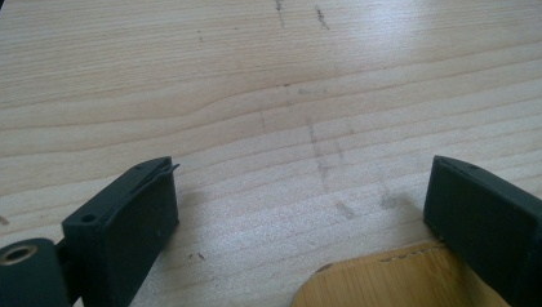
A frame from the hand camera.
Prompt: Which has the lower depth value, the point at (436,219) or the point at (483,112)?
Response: The point at (436,219)

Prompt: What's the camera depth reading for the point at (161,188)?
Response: 7.9 cm

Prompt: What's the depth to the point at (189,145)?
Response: 11.3 cm

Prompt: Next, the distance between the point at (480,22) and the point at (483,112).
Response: 6.0 cm

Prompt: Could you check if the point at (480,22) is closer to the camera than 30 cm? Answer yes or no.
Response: Yes

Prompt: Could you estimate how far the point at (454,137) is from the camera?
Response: 11.4 cm

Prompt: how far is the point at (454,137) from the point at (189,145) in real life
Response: 10.8 cm

